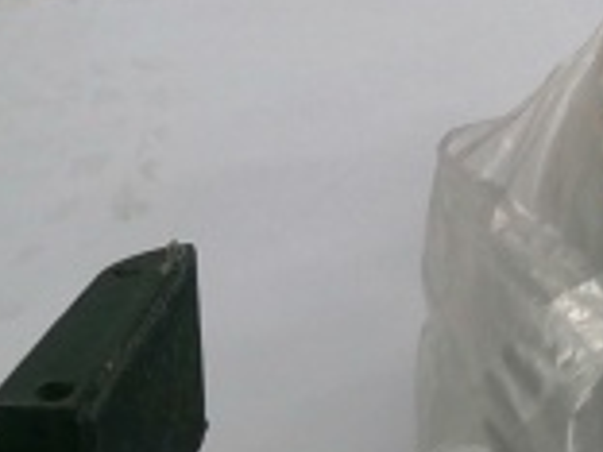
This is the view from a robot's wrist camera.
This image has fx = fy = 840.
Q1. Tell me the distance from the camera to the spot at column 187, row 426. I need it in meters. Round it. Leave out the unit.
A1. 0.10

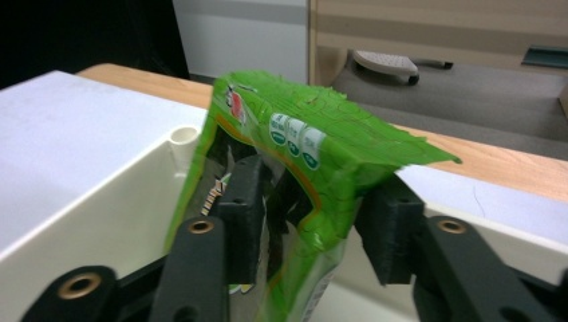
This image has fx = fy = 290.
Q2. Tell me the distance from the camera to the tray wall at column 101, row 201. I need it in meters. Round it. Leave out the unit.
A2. 0.14

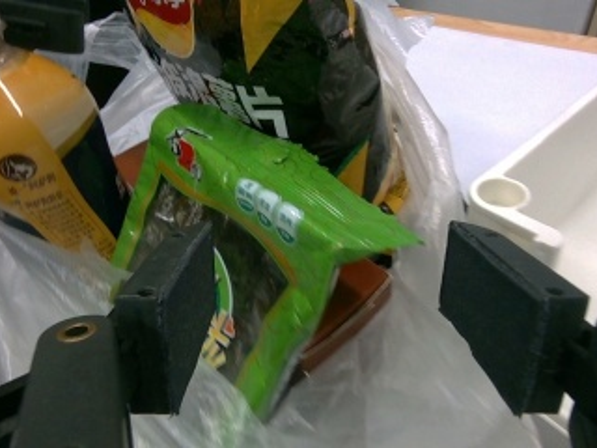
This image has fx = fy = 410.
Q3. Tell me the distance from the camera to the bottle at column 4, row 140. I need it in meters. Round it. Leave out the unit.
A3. 0.13

